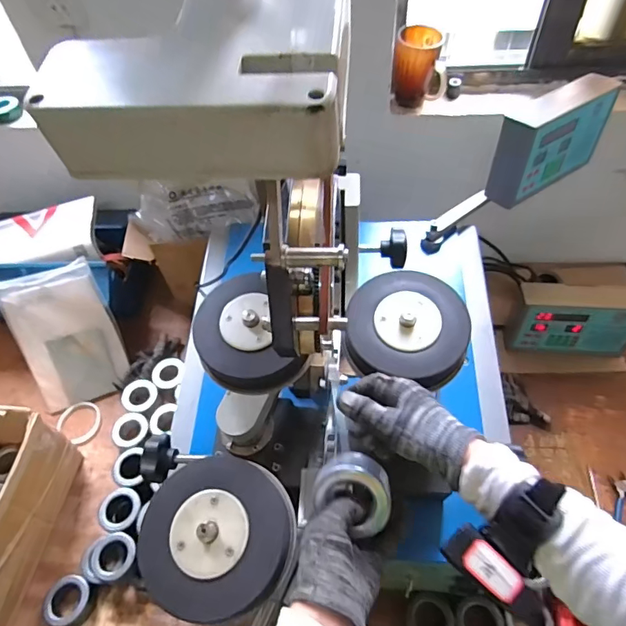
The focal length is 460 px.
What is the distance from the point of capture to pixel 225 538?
0.402m

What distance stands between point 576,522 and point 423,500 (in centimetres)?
41.6

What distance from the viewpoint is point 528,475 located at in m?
0.338

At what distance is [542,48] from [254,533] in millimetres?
915

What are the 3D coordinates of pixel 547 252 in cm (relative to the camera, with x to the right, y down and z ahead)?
(51.7, -13.3, 101.3)

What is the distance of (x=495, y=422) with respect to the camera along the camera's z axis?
654mm

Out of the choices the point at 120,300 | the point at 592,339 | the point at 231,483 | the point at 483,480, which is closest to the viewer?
the point at 483,480

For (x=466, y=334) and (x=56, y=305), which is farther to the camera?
(x=56, y=305)

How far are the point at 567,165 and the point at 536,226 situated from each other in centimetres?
21.9

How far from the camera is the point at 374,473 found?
0.437 metres

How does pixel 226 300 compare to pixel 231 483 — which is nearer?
pixel 231 483

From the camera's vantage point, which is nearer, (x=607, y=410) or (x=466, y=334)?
(x=466, y=334)

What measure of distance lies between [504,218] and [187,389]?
0.778 m

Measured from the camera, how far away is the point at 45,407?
908 mm

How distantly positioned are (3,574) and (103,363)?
38.8 cm

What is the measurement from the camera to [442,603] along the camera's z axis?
0.668 meters

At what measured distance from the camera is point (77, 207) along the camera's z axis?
96.6 centimetres

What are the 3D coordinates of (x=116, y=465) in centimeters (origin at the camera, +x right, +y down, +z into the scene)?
(-34.0, 26.3, 79.3)

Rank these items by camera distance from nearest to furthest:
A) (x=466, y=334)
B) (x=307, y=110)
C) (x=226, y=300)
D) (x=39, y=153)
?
1. (x=307, y=110)
2. (x=466, y=334)
3. (x=226, y=300)
4. (x=39, y=153)

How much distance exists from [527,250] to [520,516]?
830mm

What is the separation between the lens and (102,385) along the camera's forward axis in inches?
36.66

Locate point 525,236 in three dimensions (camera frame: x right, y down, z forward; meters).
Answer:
(0.475, -0.170, 1.025)

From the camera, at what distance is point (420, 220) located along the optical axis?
2.676 feet
